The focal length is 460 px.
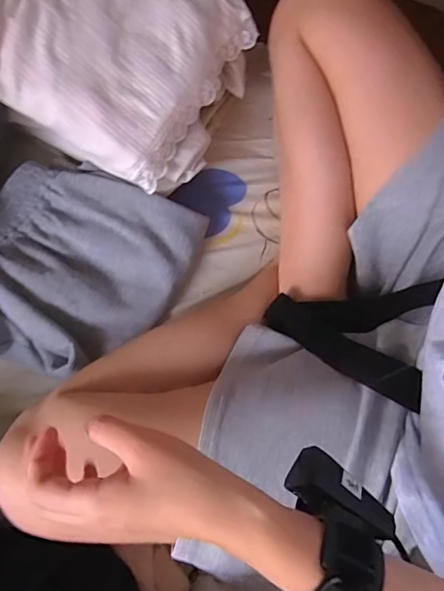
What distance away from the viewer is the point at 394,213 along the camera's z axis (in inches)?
18.00

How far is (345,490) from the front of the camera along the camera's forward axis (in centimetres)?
31.8

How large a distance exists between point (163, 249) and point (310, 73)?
0.809 feet

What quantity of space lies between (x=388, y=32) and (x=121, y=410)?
1.502 ft

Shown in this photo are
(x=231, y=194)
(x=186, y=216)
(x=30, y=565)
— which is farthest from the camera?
(x=231, y=194)

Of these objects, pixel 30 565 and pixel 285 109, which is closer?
pixel 30 565

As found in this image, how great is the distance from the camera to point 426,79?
469mm

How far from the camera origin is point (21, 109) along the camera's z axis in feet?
1.449

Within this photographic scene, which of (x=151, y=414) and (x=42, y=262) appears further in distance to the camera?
(x=42, y=262)

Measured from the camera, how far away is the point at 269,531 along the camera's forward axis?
25.8 centimetres

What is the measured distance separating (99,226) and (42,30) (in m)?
0.203

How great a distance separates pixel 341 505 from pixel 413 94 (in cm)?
39.7

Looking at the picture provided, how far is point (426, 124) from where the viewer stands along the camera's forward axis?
47.5 cm

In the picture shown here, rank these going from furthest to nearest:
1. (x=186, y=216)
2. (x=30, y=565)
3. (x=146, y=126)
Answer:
(x=186, y=216), (x=146, y=126), (x=30, y=565)

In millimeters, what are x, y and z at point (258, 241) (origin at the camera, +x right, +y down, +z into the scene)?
(43, -67, 558)

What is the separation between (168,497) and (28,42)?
425 mm

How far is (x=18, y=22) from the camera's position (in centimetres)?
41.4

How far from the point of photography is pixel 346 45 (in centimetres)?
45.7

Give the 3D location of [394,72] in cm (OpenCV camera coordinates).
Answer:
(17.7, -23.2, 46.3)

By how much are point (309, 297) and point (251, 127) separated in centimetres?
24.4

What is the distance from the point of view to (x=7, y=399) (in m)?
0.488

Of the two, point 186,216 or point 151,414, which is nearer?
point 151,414

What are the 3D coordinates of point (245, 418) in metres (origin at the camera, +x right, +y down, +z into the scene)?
(0.019, 0.103, 0.402)
